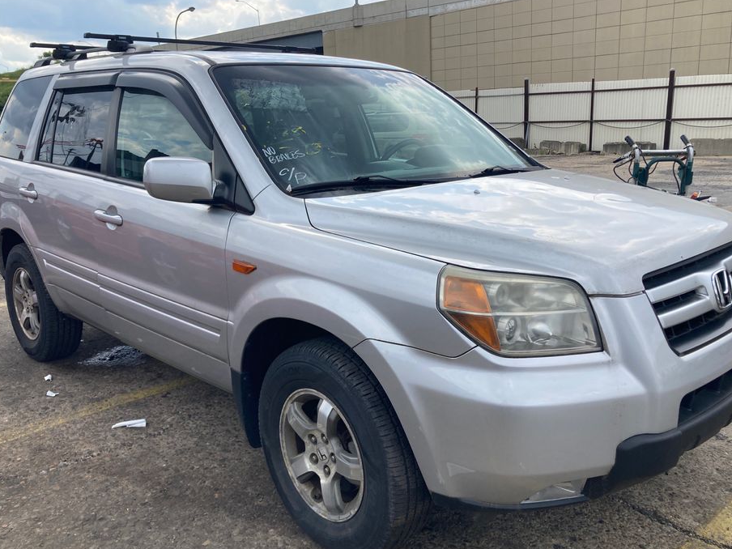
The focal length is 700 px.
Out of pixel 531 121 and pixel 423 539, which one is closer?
pixel 423 539

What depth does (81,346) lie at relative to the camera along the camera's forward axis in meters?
5.19

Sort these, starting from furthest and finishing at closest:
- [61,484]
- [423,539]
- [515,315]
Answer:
[61,484], [423,539], [515,315]

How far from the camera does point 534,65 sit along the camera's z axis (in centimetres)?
2943

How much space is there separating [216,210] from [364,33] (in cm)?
3565

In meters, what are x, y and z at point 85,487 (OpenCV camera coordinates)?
(-1.27, 0.96, 3.15)

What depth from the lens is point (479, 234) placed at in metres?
2.23

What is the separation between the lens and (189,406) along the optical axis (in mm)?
4042

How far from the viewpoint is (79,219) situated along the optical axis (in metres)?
3.77

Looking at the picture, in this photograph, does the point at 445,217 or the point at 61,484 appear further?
the point at 61,484

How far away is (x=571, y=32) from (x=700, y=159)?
1128 cm

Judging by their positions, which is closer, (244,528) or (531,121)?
(244,528)

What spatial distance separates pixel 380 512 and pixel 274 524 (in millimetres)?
717

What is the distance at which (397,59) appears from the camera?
115ft

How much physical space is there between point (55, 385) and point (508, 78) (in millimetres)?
28869

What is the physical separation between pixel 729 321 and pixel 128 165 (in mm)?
2801

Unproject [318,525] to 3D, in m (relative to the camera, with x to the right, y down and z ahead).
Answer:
(-0.18, 0.94, 2.60)

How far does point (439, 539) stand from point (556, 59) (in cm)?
2881

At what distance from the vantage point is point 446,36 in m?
32.4

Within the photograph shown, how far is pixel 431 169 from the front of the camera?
3.19 meters

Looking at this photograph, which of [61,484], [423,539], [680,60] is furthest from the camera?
[680,60]

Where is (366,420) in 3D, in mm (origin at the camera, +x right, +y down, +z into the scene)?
(1, 467, 2228)

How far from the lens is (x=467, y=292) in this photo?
208cm
